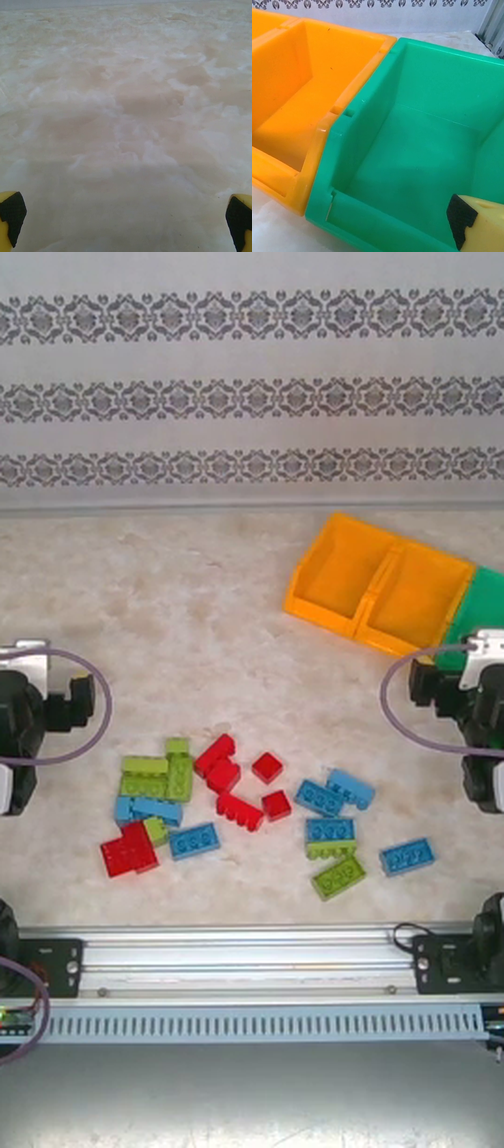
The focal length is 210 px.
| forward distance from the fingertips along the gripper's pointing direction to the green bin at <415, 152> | 10.9 cm. |
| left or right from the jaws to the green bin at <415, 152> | Right. |
